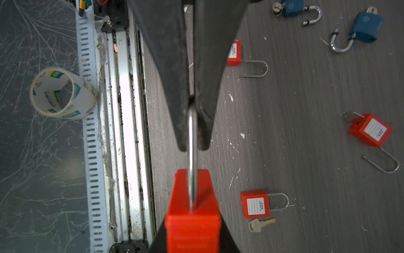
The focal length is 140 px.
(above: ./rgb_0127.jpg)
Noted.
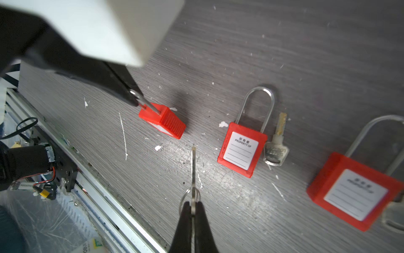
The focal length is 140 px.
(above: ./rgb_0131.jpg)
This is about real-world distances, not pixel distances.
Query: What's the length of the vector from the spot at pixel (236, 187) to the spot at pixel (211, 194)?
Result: 3.4 centimeters.
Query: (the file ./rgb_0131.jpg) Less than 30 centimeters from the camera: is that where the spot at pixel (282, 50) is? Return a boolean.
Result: True
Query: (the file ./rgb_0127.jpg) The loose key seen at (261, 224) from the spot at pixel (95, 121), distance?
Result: 38.8 centimeters.
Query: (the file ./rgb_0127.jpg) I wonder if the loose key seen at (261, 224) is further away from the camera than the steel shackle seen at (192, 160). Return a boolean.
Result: True
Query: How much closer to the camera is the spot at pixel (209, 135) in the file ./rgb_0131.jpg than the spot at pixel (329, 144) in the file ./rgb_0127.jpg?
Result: 9.4 centimeters.
